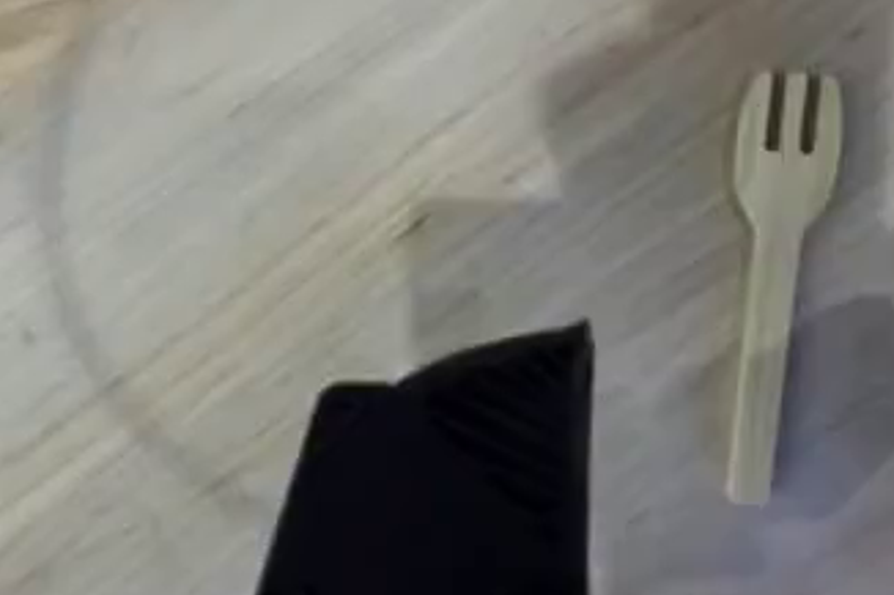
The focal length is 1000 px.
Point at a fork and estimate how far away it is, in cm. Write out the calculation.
Location: (791, 108)
Endpoints: (748, 504), (796, 73)
Apparent span = sqrt((796 - 748)^2 + (504 - 73)^2) = 434 px
True span: about 11.5 cm
Distance = focal length * true span / apparent span = 1000 * 11.5 / 434 = 26.5 cm
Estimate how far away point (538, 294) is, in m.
0.26
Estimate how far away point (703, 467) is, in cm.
27.1
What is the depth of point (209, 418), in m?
0.27
